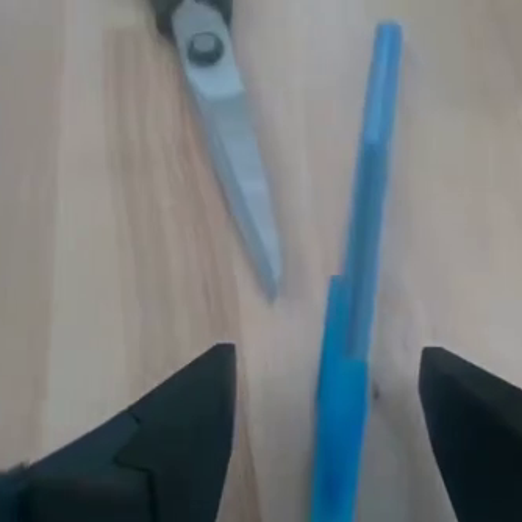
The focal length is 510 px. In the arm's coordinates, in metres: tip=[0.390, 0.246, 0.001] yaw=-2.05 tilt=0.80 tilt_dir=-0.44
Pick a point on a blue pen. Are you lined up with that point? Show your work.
Blue pen: pixel (347, 313)
Where the gripper would land, going straight down: (338, 378)
Error right in the image ~ 0.002 m
Error up in the image ~ 0.017 m
Image right, in the arm's axes = (cos(yaw), sin(yaw)) = (cos(-2.05), sin(-2.05)) = (-0.461, -0.887)
Image up, in the arm's axes = (-sin(yaw), cos(yaw)) = (0.887, -0.461)
Move = error right * image right + error up * image up = 0.002 * (-0.461, -0.887) + 0.017 * (0.887, -0.461) = (0.014, -0.010) m
New position = tip + move = (0.390, 0.246) + (0.014, -0.010) = (0.404, 0.236) m
Distance to move = sqrt(0.014**2 + (-0.010)**2) = 0.017 m
Lined up (within 0.02 m)? 0.017 < 0.02, so yes
